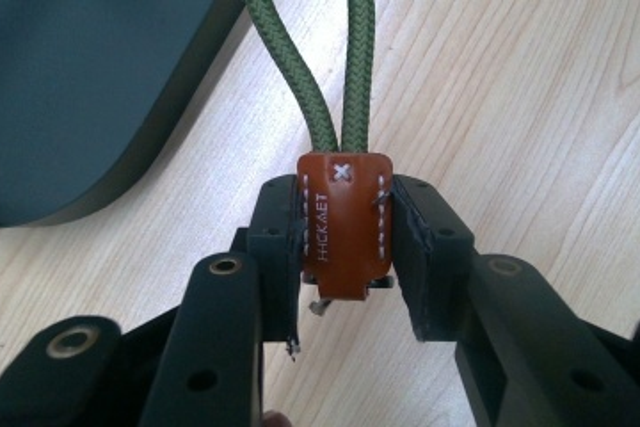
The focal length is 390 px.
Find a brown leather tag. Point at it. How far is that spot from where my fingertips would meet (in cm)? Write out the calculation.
Where the fingertips would meet: at (337, 196), depth: about 10.8 cm
Brown leather tag: at (342, 178), depth: about 9.5 cm
Forward = object depth - fingertip depth = 9.5 - 10.8 = -1.3 cm
Right of the fingertips: about 0.1 cm
Down from the fingertips: about -0.4 cm
Total distance = sqrt(forward^2 + right^2 + down^2) = sqrt((-1.3)^2 + 0.1^2 + (-0.4)^2) = 1.4 cm
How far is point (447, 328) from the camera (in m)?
0.082
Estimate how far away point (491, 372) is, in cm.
6.8
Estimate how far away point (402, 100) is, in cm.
18.9
